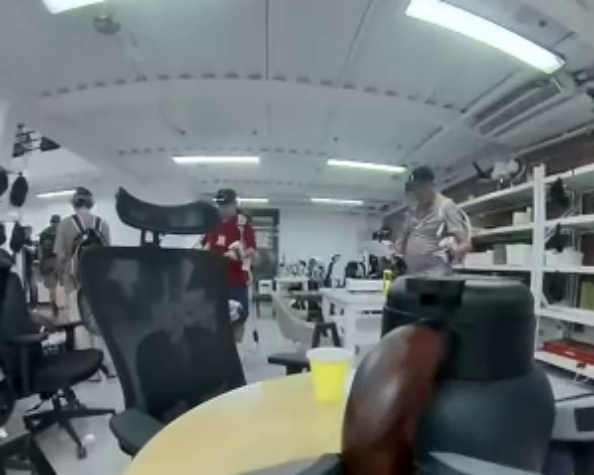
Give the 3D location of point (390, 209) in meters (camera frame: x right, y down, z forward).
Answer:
(1.666, -0.550, 5.355)

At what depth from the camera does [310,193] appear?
5556 millimetres

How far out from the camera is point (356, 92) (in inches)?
130.28

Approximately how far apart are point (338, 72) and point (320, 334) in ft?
8.808

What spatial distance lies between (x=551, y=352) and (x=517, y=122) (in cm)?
248.5

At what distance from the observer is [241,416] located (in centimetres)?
39.8

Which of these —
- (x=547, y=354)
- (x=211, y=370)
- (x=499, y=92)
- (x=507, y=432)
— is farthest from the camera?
(x=499, y=92)

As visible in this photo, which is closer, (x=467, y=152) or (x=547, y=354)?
(x=547, y=354)

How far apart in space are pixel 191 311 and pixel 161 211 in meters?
0.337

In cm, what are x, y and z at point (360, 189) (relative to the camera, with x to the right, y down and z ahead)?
(109.7, -87.0, 533.6)

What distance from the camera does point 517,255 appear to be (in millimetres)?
2577

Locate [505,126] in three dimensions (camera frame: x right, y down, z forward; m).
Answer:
(2.236, -1.388, 2.873)

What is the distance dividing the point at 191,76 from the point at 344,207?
10.941ft

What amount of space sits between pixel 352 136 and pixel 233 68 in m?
2.084

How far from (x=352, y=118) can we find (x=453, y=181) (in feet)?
7.657

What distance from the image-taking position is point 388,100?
3.335 meters

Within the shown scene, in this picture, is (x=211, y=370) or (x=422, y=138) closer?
(x=211, y=370)

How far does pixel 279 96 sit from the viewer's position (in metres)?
3.358

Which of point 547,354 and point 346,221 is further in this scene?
point 346,221

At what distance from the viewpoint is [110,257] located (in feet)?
2.804

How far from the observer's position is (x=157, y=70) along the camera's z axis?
3037 millimetres

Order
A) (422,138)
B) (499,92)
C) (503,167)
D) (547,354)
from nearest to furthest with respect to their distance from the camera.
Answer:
(547,354) → (499,92) → (503,167) → (422,138)

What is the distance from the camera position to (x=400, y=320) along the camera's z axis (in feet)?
0.491
